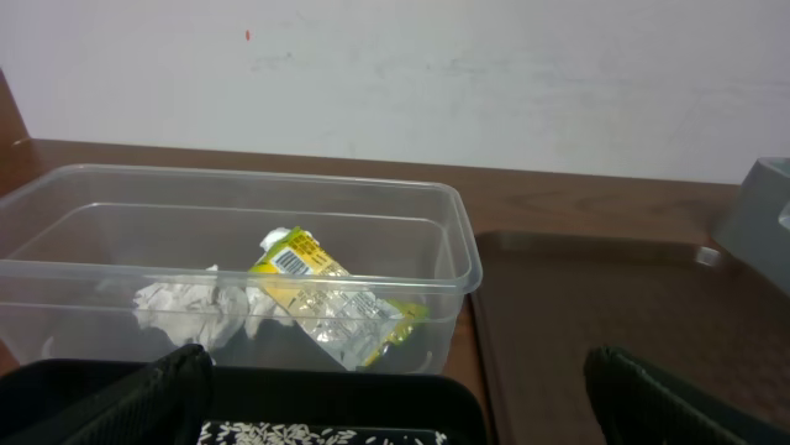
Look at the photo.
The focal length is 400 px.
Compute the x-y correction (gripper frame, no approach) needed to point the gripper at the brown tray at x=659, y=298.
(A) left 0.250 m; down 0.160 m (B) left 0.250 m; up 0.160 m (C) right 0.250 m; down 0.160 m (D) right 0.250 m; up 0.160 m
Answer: C
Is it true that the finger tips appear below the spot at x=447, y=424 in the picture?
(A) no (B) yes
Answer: A
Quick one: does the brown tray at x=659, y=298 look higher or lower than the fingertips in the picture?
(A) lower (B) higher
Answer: B
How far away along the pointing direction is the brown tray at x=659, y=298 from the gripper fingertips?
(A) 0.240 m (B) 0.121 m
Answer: A
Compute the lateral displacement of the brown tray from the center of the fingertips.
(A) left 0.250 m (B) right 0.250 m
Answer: B
